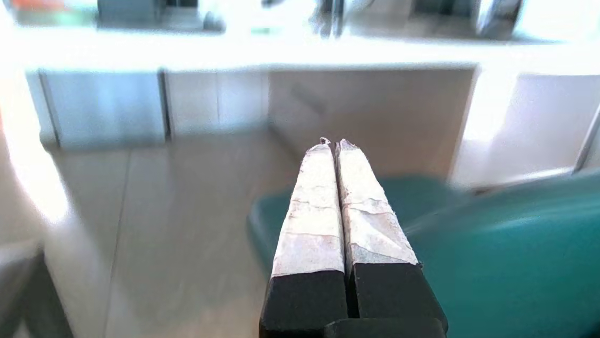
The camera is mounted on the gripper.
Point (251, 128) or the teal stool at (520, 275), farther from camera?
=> Point (251, 128)
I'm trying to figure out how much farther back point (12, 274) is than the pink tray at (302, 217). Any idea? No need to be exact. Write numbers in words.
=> Not found
